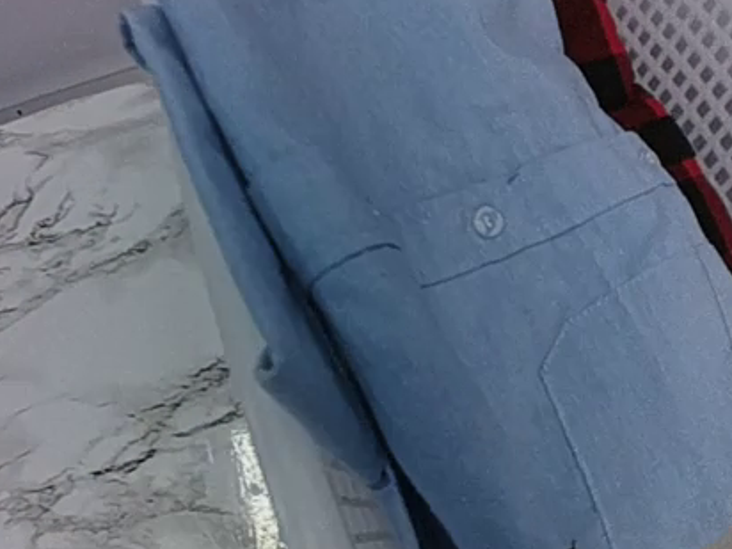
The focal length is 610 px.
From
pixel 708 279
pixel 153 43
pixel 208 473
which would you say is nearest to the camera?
pixel 153 43

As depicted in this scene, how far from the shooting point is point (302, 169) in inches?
5.62

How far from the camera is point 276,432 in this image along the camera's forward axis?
0.457 ft

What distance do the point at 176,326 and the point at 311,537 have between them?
6.24 inches

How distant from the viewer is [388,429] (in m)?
0.133

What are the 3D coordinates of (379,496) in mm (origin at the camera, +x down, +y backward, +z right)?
(53, -141, 4)

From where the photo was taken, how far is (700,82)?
0.268 meters

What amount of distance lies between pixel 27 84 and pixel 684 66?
38.5 cm

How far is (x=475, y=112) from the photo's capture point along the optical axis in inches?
9.26

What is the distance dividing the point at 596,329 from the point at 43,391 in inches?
9.21

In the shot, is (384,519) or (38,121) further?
(38,121)

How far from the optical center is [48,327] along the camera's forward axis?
10.33 inches

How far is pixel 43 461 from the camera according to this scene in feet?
0.764

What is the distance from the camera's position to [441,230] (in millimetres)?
222

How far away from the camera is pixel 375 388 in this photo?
0.435 ft

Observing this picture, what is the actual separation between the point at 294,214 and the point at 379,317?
3.1 centimetres

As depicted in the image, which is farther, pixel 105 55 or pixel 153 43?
pixel 105 55

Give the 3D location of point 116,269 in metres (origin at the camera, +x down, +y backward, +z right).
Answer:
(-0.003, -0.277, -0.120)

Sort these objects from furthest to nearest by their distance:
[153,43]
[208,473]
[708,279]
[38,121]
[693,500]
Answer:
[38,121] > [208,473] > [708,279] > [693,500] > [153,43]

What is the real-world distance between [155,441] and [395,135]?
15.8cm

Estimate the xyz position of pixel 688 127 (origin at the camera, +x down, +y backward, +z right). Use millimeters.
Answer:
(-76, -280, 166)

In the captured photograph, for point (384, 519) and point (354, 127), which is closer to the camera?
point (384, 519)

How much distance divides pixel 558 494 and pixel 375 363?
9.7 centimetres
